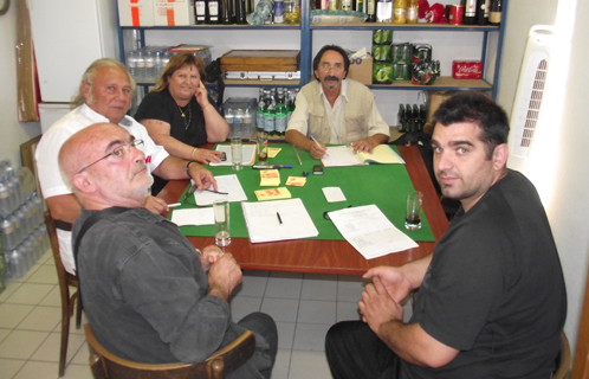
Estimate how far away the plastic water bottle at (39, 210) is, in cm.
355.3
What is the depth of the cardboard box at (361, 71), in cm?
410.5
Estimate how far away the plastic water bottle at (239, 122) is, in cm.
432.8
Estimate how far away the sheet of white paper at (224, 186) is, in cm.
235.9
